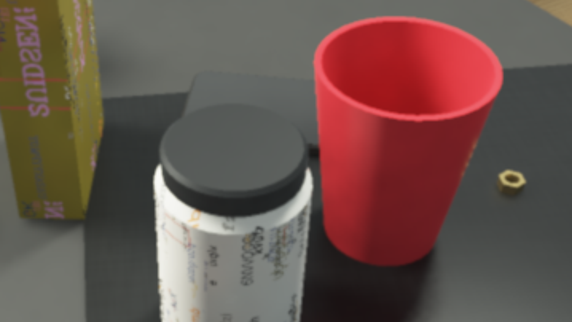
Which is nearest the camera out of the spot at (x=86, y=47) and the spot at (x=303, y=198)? The spot at (x=303, y=198)
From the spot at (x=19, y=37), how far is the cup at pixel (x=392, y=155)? Around 0.188 metres
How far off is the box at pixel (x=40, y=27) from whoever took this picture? Around 0.442 metres
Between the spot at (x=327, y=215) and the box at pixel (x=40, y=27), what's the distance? Around 0.184 metres
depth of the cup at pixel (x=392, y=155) Around 0.449 metres
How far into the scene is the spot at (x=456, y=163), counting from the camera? Around 0.466 metres
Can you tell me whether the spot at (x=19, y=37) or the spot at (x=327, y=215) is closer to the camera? The spot at (x=19, y=37)
